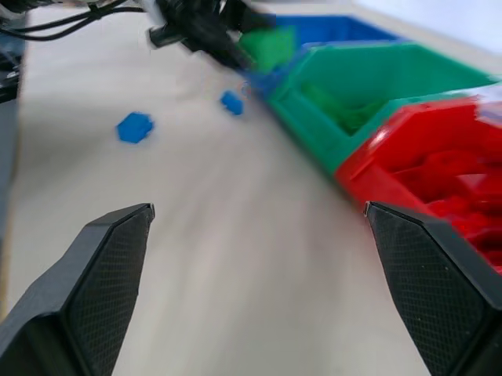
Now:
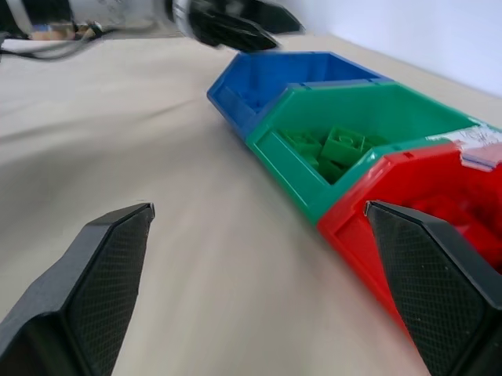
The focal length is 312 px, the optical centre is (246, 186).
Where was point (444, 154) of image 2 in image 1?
[461, 107]
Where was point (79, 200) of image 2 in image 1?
[113, 153]
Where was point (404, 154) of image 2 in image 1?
[421, 105]
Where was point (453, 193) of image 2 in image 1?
[468, 147]
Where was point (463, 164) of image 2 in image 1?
[479, 119]
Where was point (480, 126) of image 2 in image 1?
[499, 84]
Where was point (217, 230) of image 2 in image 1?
[241, 180]
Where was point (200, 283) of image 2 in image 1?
[227, 223]
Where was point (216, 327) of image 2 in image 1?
[242, 259]
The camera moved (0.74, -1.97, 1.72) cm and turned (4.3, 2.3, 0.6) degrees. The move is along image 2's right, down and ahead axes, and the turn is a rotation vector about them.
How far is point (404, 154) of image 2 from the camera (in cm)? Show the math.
In image 1: (421, 105)
Lens distortion: small
Without the rotation = (421, 105) rotated by (-4.3, -2.3, -0.6) degrees = (402, 129)
Parallax in y = 129 - 154 = -25 px
Pixels from centre = 129 - 186 = -57 px
Depth = (focal length × move down - pixels from centre × move ahead) / parallax = (312 × (-1.97) - (-57) × 1.72) / (-25) = (-614.64 - (-98.04)) / (-25) = -516.6 / (-25) = 20.7 cm
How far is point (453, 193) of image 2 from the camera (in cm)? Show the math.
In image 1: (468, 147)
Lens distortion: small
Without the rotation = (468, 147) rotated by (-4.3, -2.3, -0.6) degrees = (448, 169)
Parallax in y = 169 - 193 = -24 px
Pixels from centre = 169 - 186 = -17 px
Depth = (focal length × move down - pixels from centre × move ahead) / parallax = (312 × (-1.97) - (-17) × 1.72) / (-24) = (-614.64 - (-29.24)) / (-24) = -585.4 / (-24) = 24.4 cm
